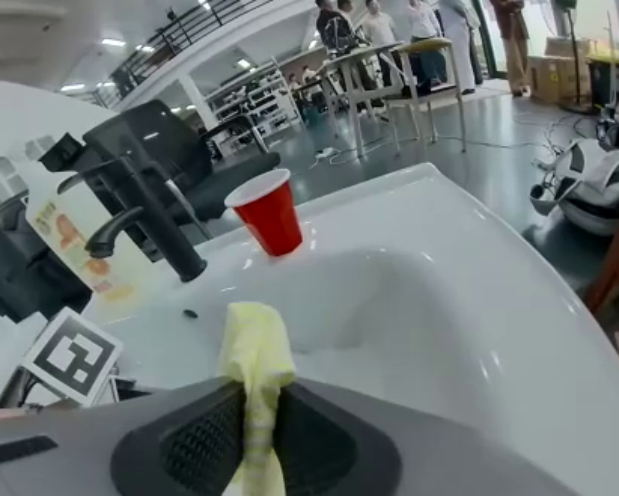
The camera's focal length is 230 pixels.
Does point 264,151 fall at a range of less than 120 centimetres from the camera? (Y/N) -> Y.
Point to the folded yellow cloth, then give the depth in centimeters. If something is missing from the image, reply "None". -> 256,365, 8.9 centimetres
